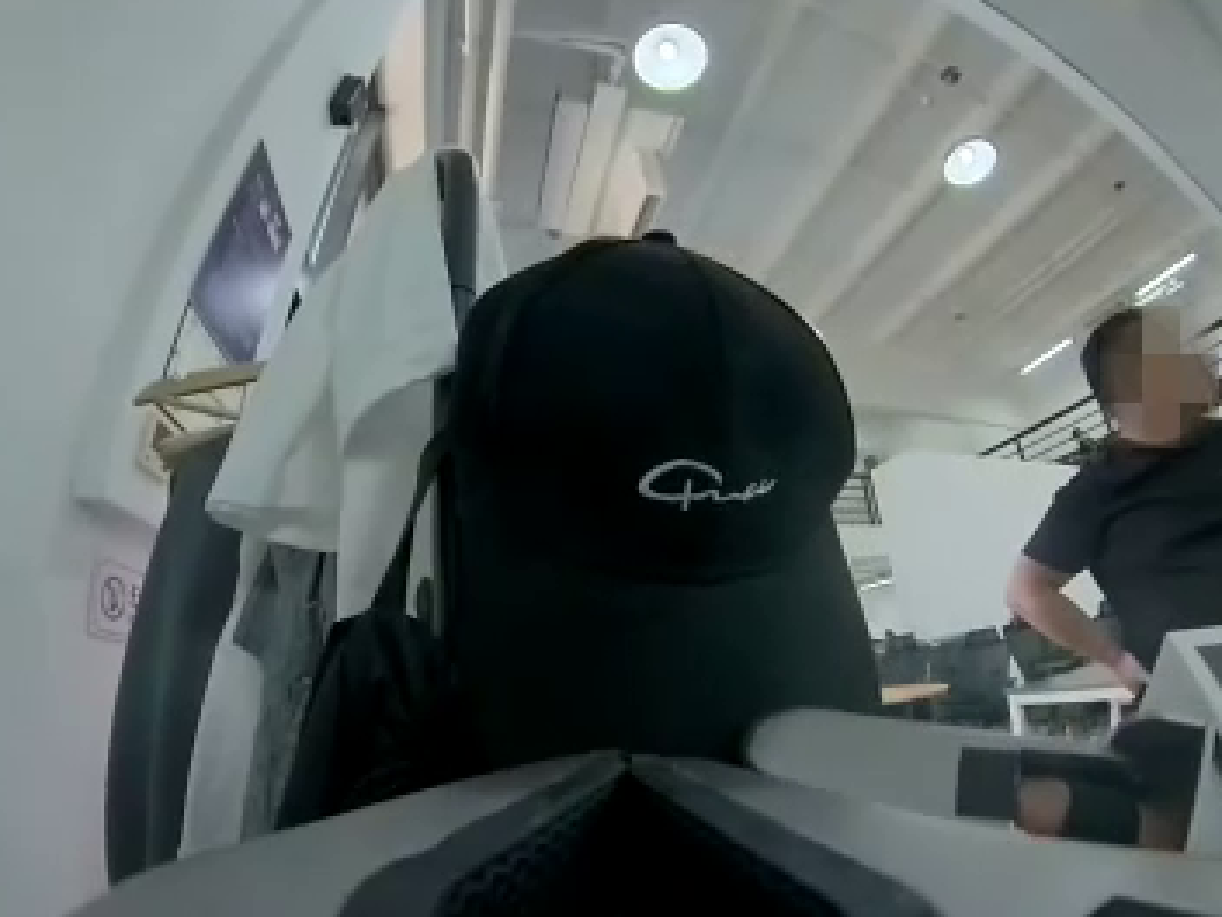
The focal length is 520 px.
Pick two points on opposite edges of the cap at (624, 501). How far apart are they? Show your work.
Real size ≈ 15.6 cm
Edges: (451, 508), (836, 493)
Size in the image = √((836 - 451)² + (508 - 493)²) = 385 px
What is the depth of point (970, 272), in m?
6.107
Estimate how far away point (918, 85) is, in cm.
373.7
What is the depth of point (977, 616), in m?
5.028
